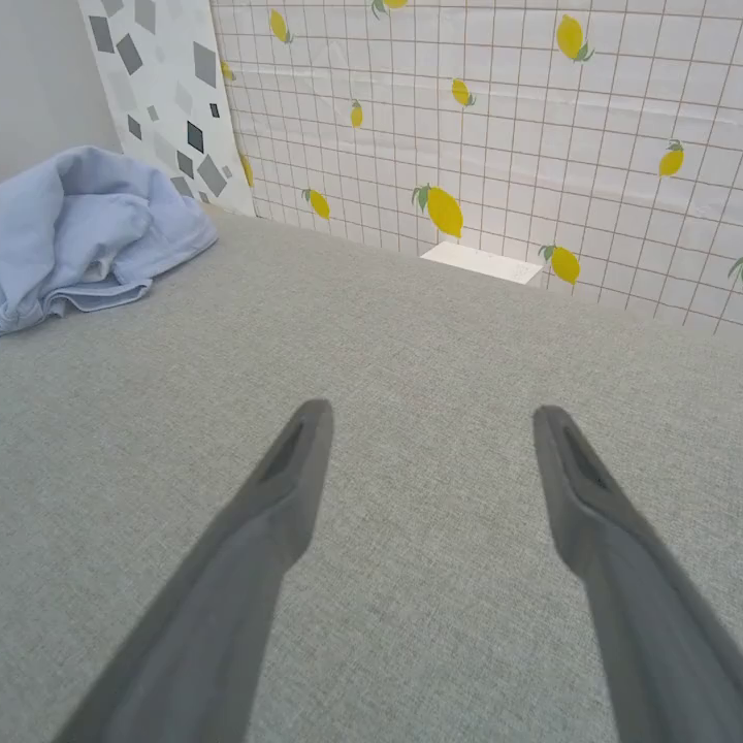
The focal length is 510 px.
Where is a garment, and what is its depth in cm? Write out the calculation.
Position in the image: (73, 226)
Edges: (57, 154), (98, 309)
Apparent size = sqrt((98 - 57)^2 + (309 - 154)^2) = 160 px
True size ≈ 12.3 cm
Distance from the camera = focal length * true size / apparent size = 510 * 12.3 / 160 = 39.2 cm
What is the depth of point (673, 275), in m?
0.827
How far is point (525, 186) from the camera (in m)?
0.889
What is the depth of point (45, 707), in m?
0.185
